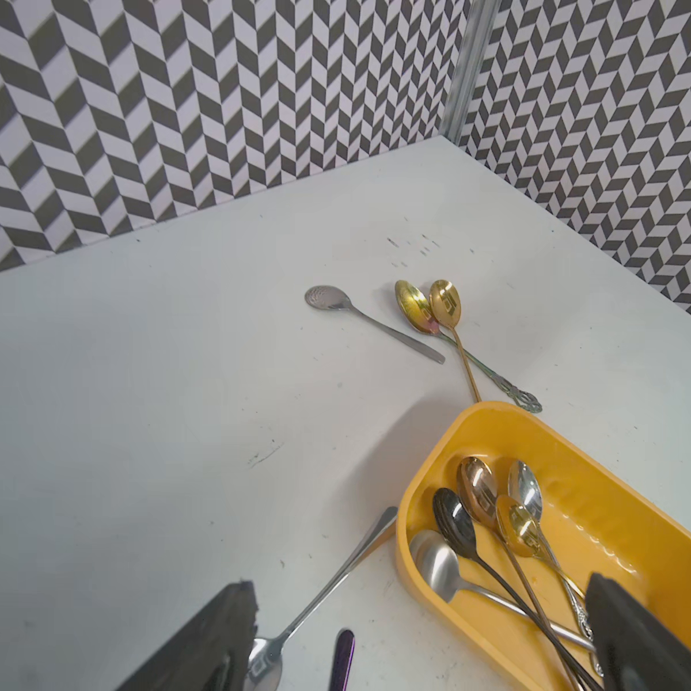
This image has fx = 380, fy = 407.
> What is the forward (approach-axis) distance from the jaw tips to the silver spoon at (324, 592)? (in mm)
118 mm from the fingertips.
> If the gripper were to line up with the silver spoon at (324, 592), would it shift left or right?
I'd say left.
